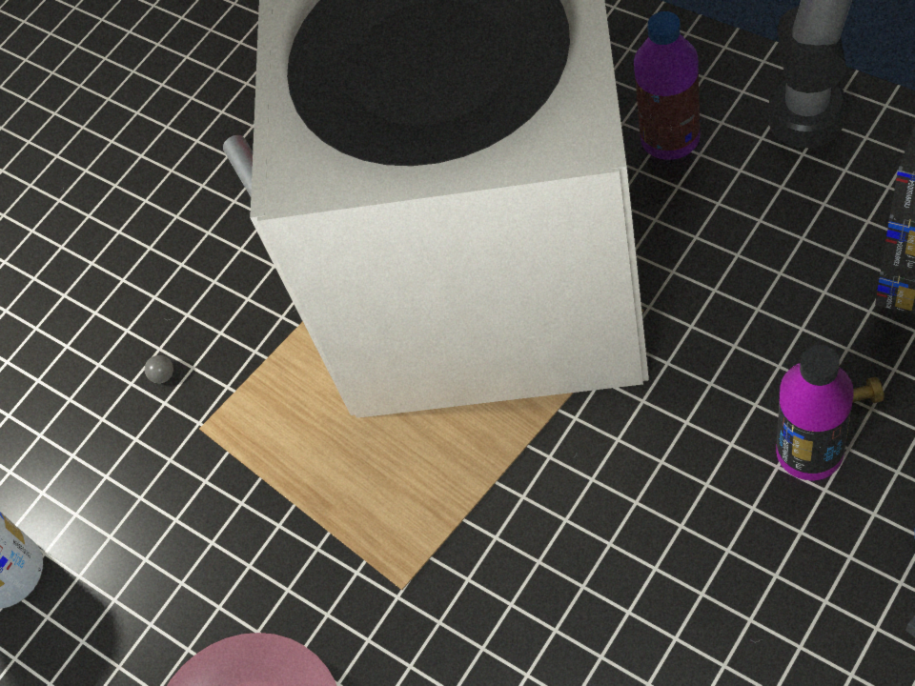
### pixel (829, 413) or the ball at pixel (158, 369) nearer to camera
Comparing pixel (829, 413) with the ball at pixel (158, 369), the nearer to the camera is pixel (829, 413).

### Along the viewing direction, how far away is the plate at pixel (424, 74)?
The camera is separated from the plate at pixel (424, 74) by 109.8 centimeters.

### What's farther from the viewpoint: pixel (804, 92) or pixel (309, 265)?
Comparing how far pixel (804, 92) and pixel (309, 265) are from the camera, the farther is pixel (804, 92).

### Hey, which is nearer the camera, pixel (430, 164) or pixel (752, 10)?
In the comparison between pixel (430, 164) and pixel (752, 10), the closer to the camera is pixel (430, 164).

### How far is pixel (221, 666) from where the picture was taken?
From where the picture was taken, pixel (221, 666) is about 122.2 centimeters away.

